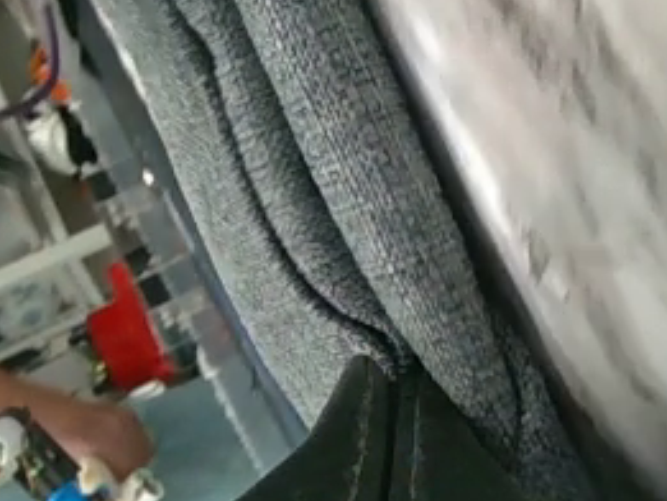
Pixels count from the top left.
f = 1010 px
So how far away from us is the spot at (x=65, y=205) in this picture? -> 234.3 centimetres
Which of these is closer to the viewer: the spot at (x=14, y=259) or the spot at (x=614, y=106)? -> The spot at (x=614, y=106)
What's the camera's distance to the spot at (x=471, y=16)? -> 9.2 centimetres
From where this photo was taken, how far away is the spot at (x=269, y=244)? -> 14.4 centimetres
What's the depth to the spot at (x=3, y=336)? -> 247.2 centimetres
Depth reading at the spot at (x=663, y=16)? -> 6.5 centimetres
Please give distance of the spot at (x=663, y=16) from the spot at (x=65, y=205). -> 236.3 centimetres
